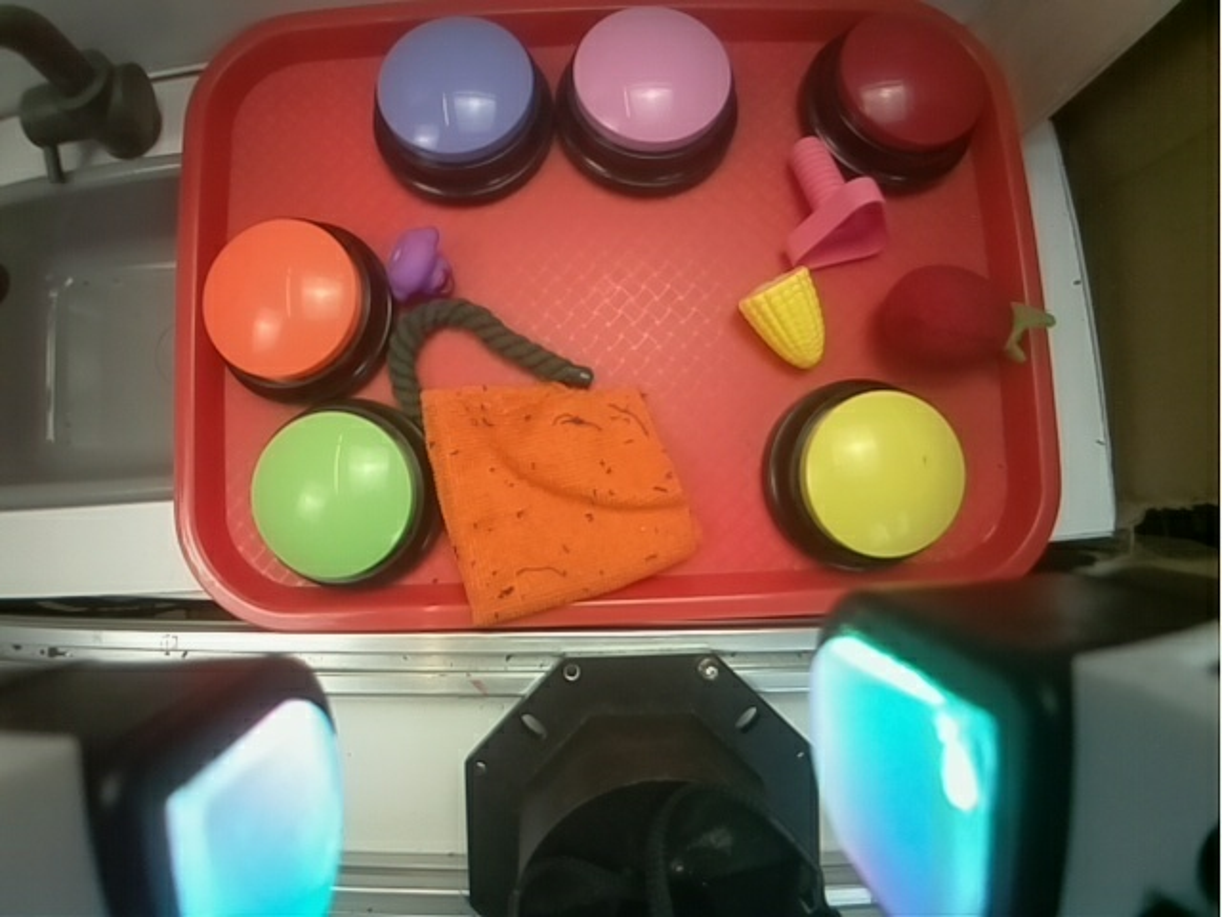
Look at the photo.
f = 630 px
Q: With the red plastic tray at (631, 287) as the goal, is the required motion of the pink toy at (839, 209) to the left or to the right in the image?
A: left
Q: The red plastic tray at (631, 287) stays where it is. Does the pale yellow dome button at (883, 472) need to be moved left or right to reach it?
A: left
Q: Considering only width, is the small yellow ridged cone-shaped toy at (787, 316) narrow enough to pass between fingers opened to 2 in? Return a boolean.
A: true
Q: Relative to the red plastic tray at (631, 287), is the pale yellow dome button at (883, 472) up or down in the image?
A: down
Q: Starting at the pink toy at (839, 209) in the picture, would you move down or up to reach the pale yellow dome button at (883, 472)?
A: down
Q: On screen, relative to the small yellow ridged cone-shaped toy at (787, 316), is the pale yellow dome button at (883, 472) up or down?
A: down
